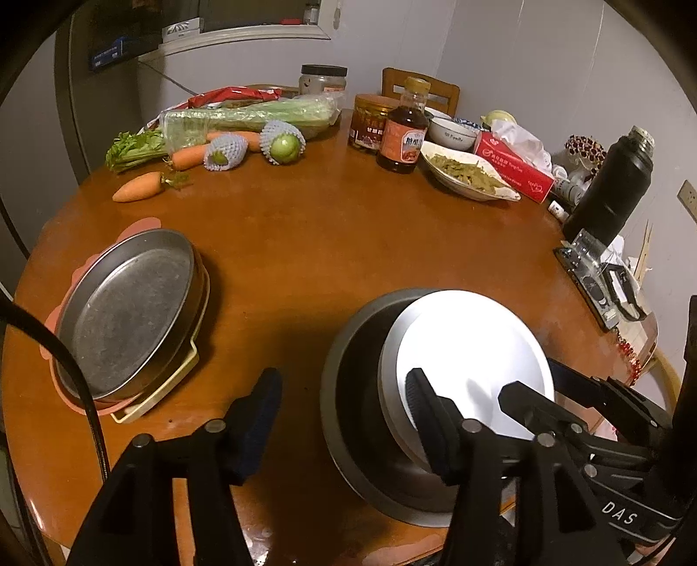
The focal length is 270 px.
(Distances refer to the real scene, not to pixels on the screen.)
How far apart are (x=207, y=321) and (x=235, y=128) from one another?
0.310m

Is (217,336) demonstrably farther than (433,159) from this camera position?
No

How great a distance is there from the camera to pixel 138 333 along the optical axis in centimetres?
13.7

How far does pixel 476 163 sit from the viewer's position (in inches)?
16.07

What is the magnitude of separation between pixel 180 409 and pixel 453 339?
18.0 cm

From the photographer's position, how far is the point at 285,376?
0.169 m

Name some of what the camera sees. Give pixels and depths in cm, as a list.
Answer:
- round wooden counter (331, 227): 26.3 cm
- white plate (475, 348): 15.4 cm
- shallow metal pan (131, 318): 14.3 cm

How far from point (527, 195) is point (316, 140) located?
43.2cm

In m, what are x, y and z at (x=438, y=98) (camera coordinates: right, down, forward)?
(0.472, -1.046, 1.001)

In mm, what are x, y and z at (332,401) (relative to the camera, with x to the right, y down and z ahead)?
(-7, 47, 122)

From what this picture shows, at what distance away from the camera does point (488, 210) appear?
35.0 cm

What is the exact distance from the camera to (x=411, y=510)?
0.308 ft

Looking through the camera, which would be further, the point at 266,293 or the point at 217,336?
the point at 266,293

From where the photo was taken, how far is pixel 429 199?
333 millimetres

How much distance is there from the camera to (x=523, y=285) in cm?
26.3

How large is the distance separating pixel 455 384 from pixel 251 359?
5.30 inches

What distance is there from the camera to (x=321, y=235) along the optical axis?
0.254 meters

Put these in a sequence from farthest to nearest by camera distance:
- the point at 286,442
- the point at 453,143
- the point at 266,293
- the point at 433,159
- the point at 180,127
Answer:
1. the point at 453,143
2. the point at 433,159
3. the point at 180,127
4. the point at 266,293
5. the point at 286,442
